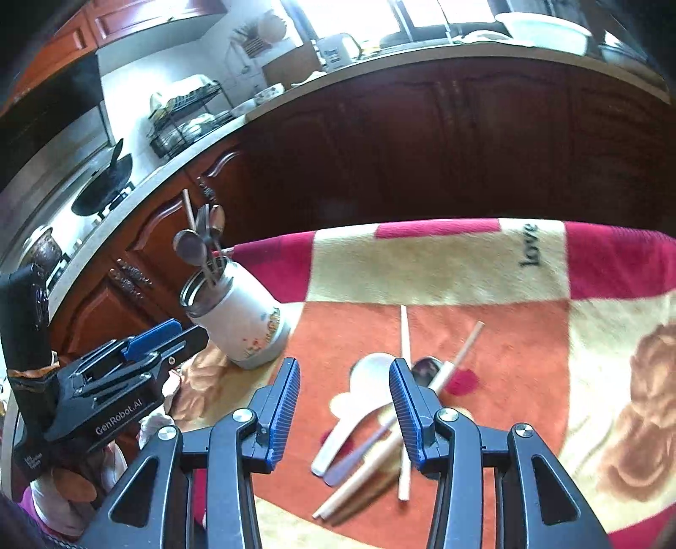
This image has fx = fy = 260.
### The holder @ (245, 322) or point (527, 292): which one is nearer the camera?
A. the holder @ (245, 322)
B. point (527, 292)
B. point (527, 292)

### Quick one: depth of point (444, 120)?
A. 30.8 cm
B. 14.5 cm
C. 65.5 cm
D. 6.8 cm
C. 65.5 cm

### So how far is the holder @ (245, 322) from point (509, 256)?
A. 7.9 cm
B. 4.0 cm
C. 15.7 cm
D. 31.2 cm
D. 31.2 cm

### Range to point (509, 256)?
A. 24.7 cm
B. 52.7 cm
A. 24.7 cm

### Guess how far point (367, 228) is from the lens.
A. 34.1 cm
B. 61.5 cm
A. 34.1 cm

